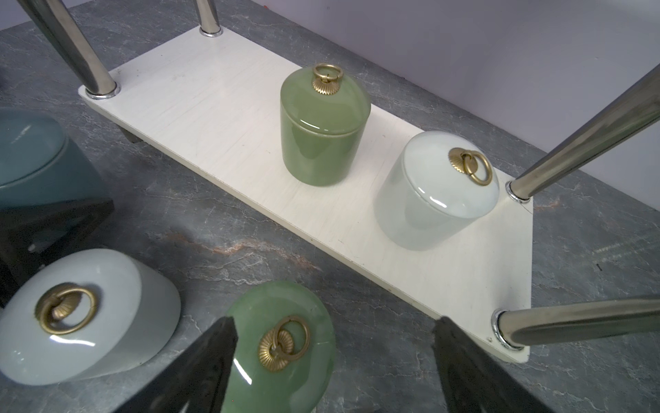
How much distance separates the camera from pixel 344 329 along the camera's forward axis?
9.42 inches

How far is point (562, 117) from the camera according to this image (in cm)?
39.3

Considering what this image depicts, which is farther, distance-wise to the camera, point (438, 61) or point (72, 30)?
point (438, 61)

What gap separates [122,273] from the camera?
15.8 centimetres

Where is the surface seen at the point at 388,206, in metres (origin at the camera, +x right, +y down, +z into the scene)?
(0.049, 0.005, 0.201)

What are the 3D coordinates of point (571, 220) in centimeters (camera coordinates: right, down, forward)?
(38.2, 2.9, 36.8)

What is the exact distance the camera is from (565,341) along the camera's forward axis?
0.158 m

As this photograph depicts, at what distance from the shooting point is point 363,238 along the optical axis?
22.0 cm

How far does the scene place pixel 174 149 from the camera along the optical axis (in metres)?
0.231

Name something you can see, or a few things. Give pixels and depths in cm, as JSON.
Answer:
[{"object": "green tea canister", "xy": [321, 136], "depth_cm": 17.7}, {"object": "white canister", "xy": [89, 315], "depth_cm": 13.8}]

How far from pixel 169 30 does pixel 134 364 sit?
49.5cm

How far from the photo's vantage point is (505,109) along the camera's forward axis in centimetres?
42.7

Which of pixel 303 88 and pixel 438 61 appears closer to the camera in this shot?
pixel 303 88

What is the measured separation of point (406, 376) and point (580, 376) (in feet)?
0.676

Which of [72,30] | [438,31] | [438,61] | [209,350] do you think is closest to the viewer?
[209,350]

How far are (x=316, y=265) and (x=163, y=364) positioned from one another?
16.0 cm

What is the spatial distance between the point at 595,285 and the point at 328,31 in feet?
1.964

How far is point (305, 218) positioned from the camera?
22.0 cm
